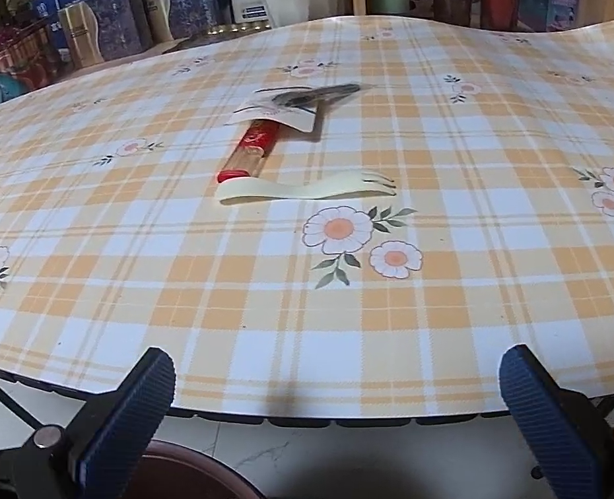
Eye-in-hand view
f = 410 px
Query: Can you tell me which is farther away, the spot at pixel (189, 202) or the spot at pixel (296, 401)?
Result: the spot at pixel (189, 202)
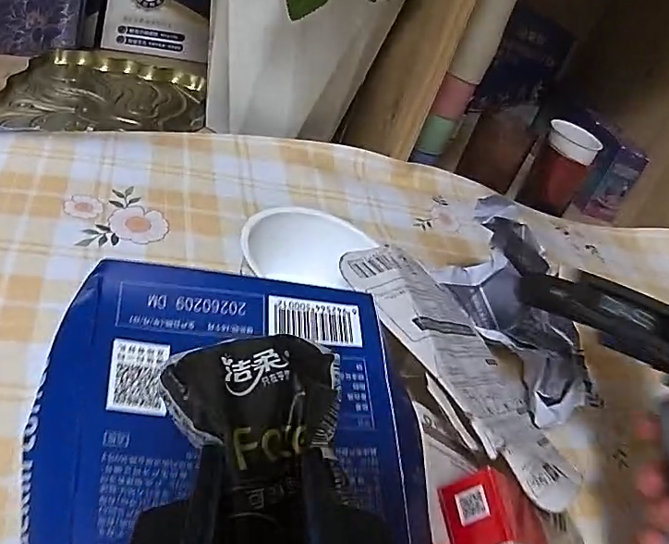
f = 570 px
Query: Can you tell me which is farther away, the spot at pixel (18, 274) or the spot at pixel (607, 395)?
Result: the spot at pixel (607, 395)
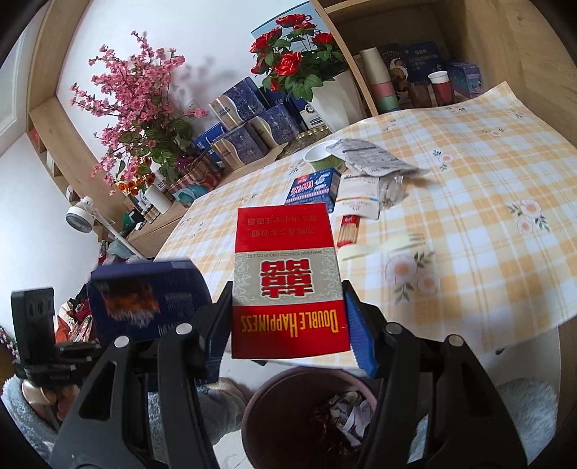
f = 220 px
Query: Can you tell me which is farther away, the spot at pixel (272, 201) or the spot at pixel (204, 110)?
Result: the spot at pixel (204, 110)
